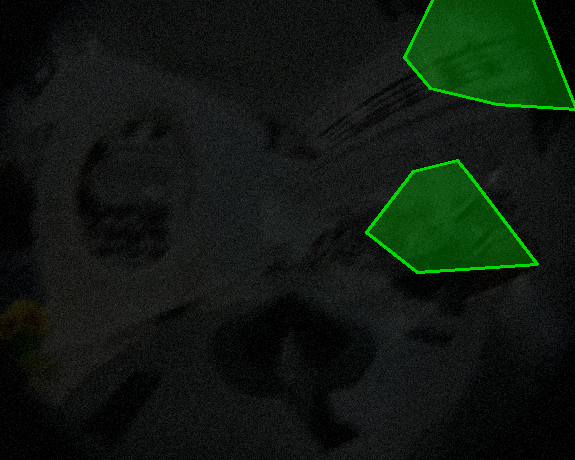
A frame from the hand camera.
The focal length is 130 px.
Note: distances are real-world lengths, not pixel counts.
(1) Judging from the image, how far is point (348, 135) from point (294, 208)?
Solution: Approximately 2.71 m.
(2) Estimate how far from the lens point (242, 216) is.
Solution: The depth is 0.98 m.
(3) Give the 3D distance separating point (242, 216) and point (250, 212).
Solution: Around 0.07 m.
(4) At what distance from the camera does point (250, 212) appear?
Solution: Maybe 1.02 m.
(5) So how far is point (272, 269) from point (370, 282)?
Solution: Just about 2.87 m.
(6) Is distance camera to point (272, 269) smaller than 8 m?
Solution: Yes.
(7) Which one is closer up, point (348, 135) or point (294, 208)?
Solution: Point (348, 135) is closer.
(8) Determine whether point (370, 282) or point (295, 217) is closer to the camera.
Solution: Point (370, 282), by the look of it.
